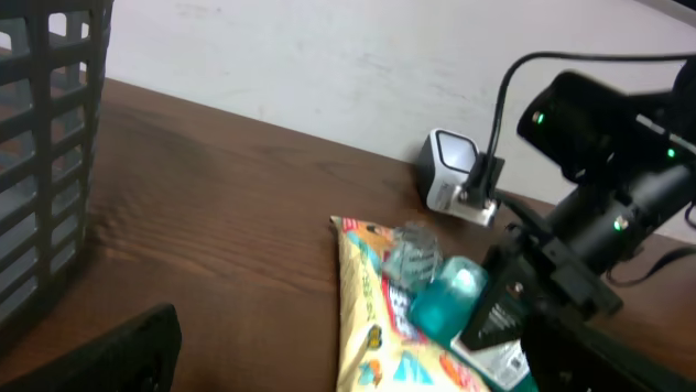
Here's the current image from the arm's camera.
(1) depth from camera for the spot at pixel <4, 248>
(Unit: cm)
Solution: ~16.5 cm
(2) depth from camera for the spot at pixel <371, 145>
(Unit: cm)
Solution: ~61.0 cm
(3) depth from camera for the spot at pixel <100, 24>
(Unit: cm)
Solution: ~16.3 cm
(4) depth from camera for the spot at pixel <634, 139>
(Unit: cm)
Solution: ~25.1 cm
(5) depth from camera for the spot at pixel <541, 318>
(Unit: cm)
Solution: ~8.7 cm
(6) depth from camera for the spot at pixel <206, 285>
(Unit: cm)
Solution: ~28.5 cm
